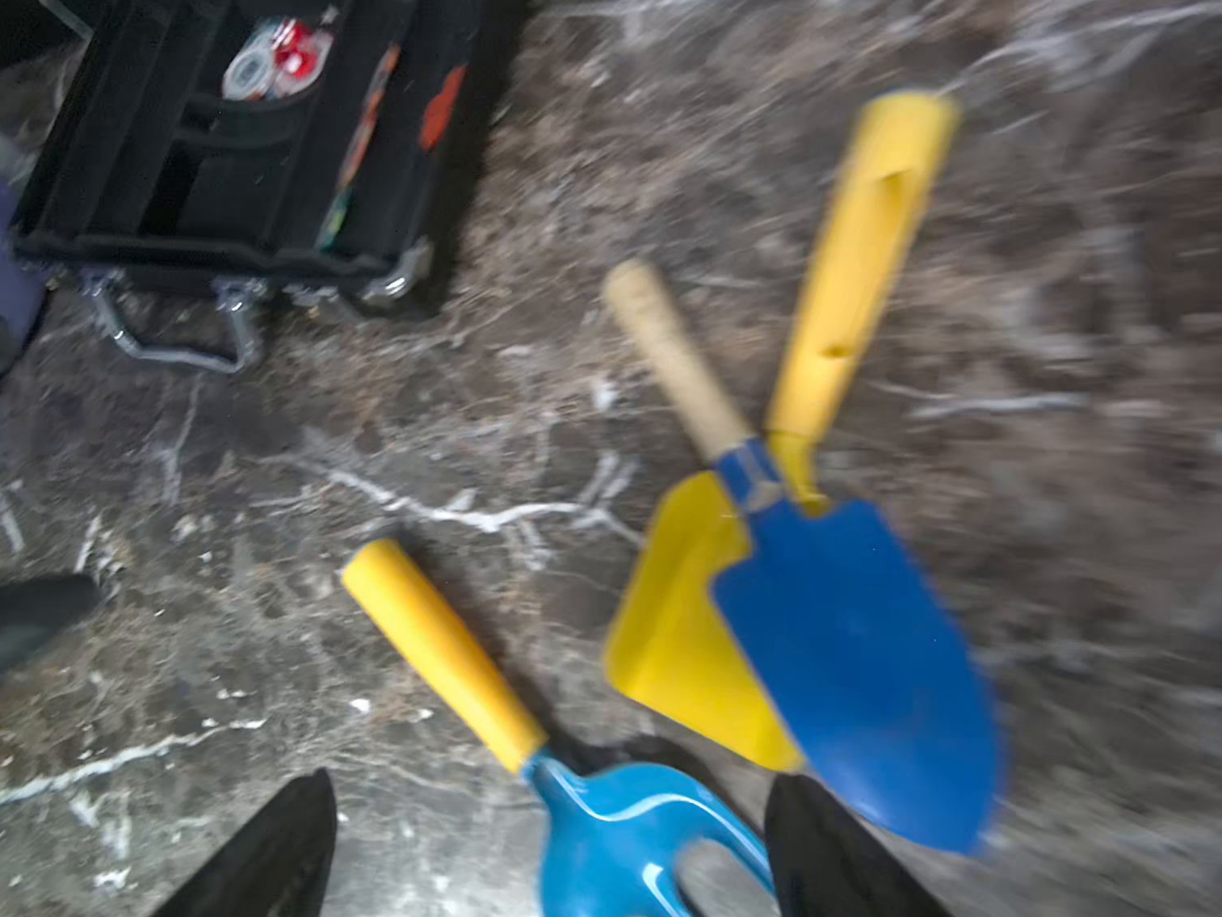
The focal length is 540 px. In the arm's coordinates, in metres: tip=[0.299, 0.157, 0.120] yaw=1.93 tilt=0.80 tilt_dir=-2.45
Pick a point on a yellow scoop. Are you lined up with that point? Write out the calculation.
Yellow scoop: at (677, 663)
Spot straight below the gripper: (645, 726)
Offset right in the image ≈ 0.014 m
Offset up in the image ≈ 0.020 m
Image right, in the arm's axes = (cos(yaw), sin(yaw)) = (cos(1.93), sin(1.93)) = (-0.352, 0.936)
Image up, in the arm's axes = (-sin(yaw), cos(yaw)) = (-0.936, -0.352)
Move = offset right × image right + offset up × image up = 0.014 × (-0.352, 0.936) + 0.020 × (-0.936, -0.352) = (-0.024, 0.006) m
Goal = tip + move = (0.299, 0.157) + (-0.024, 0.006) = (0.275, 0.163) m
Distance to move = √((-0.024)² + 0.006²) = 0.025 m
Lined up (within 0.02 m)? 0.025 ≥ 0.02, so no
